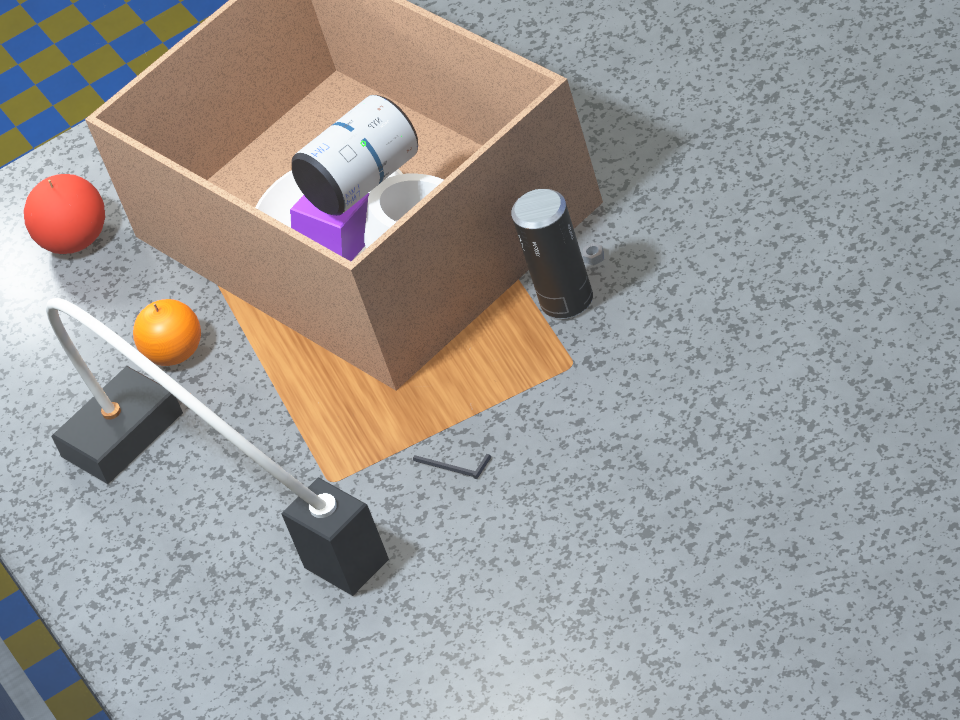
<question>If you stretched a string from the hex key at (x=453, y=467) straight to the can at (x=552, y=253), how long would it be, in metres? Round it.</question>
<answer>0.2</answer>
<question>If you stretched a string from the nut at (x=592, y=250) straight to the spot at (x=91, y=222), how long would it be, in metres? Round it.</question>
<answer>0.5</answer>
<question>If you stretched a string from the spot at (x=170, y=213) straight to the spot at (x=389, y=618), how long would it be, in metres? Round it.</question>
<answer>0.5</answer>
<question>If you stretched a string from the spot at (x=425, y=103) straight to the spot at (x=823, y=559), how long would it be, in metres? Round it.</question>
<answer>0.8</answer>
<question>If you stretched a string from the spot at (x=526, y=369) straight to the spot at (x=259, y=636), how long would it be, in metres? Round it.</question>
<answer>0.4</answer>
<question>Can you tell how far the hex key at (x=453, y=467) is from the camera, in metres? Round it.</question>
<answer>3.2</answer>
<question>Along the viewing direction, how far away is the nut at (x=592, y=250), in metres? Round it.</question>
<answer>3.3</answer>
